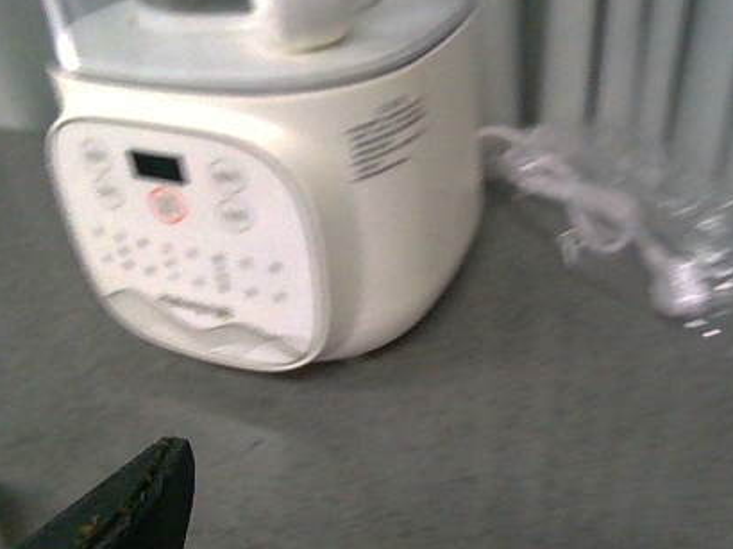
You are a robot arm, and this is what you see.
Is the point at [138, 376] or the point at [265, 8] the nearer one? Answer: point at [265, 8]
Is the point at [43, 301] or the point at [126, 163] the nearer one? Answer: point at [126, 163]
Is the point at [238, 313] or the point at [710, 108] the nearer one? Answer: point at [238, 313]
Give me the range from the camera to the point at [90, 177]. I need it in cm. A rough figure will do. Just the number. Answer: 35
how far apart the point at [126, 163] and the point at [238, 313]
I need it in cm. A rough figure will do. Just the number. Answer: 9
